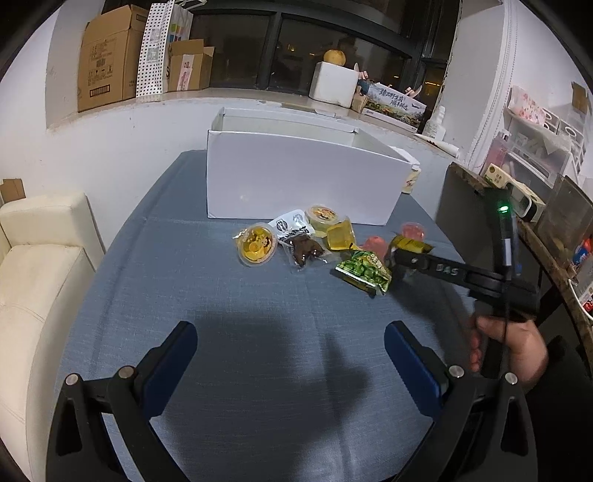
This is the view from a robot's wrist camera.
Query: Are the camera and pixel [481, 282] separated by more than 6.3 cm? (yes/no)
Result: yes
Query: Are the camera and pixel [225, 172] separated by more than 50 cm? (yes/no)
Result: no
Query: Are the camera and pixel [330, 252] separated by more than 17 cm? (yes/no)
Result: yes
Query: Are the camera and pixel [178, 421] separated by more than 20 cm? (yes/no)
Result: no
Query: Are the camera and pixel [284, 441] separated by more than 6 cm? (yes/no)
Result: yes
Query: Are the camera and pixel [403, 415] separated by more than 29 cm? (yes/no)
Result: no
